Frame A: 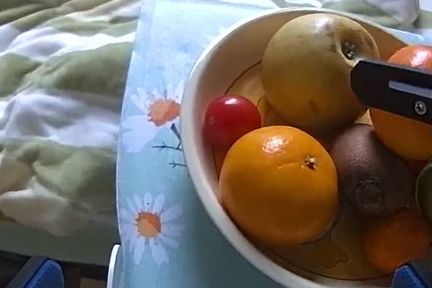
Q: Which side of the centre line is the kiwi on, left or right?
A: right
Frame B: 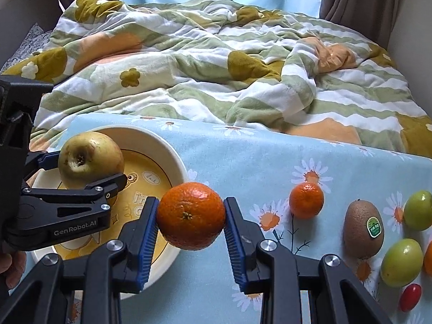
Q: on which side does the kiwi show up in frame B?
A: right
